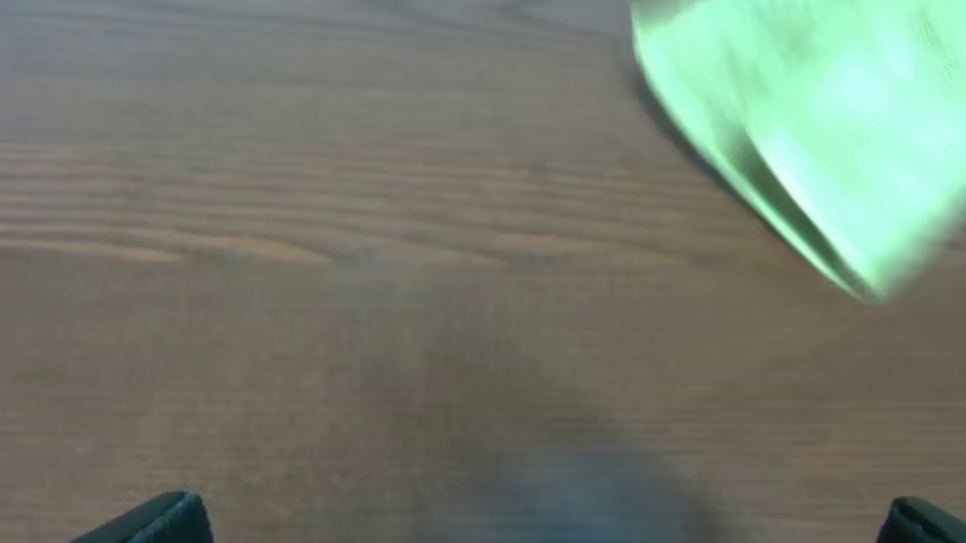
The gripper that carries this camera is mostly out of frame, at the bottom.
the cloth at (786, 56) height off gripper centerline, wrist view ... 0.4 inches up
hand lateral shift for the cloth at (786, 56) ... 5.2 inches right
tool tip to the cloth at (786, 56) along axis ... 12.8 inches
